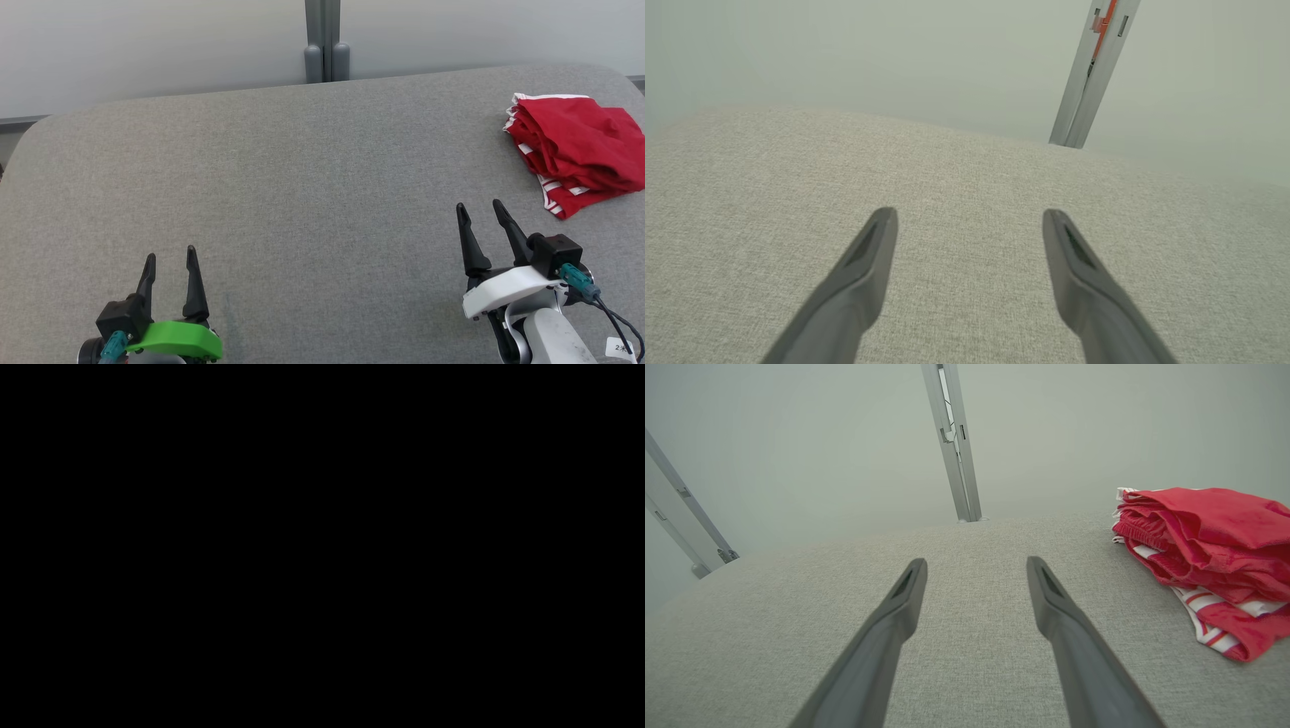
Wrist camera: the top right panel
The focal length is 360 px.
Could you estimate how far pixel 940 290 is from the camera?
221mm

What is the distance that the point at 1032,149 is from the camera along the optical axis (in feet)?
1.411

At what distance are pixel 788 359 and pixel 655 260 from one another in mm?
221

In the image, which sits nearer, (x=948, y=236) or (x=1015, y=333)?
(x=1015, y=333)

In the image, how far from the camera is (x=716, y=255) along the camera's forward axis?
0.217 metres

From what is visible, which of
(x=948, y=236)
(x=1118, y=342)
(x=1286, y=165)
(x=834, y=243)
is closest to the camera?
(x=1118, y=342)

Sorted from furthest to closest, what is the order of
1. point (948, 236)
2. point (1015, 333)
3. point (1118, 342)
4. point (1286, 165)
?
point (1286, 165)
point (948, 236)
point (1015, 333)
point (1118, 342)

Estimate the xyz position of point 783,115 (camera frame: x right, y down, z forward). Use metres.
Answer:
(-0.209, -0.076, 0.406)

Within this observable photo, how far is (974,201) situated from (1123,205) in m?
0.144

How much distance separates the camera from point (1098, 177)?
0.384 meters

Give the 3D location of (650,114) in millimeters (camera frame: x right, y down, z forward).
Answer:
(-709, -152, 778)

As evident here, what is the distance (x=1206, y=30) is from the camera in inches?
25.38

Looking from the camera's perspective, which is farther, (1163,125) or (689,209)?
(1163,125)

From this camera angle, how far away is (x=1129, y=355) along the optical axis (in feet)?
0.208

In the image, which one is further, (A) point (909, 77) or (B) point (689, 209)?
(A) point (909, 77)

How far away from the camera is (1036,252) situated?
0.262m

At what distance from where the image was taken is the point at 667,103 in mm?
763

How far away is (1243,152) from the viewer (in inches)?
29.83

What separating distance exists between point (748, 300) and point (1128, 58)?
70.1 cm

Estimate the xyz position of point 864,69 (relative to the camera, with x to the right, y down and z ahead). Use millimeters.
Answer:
(-202, -219, 709)

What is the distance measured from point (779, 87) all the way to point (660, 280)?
0.628 metres

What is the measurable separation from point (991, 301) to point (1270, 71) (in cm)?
76.0

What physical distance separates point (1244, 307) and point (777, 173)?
370mm
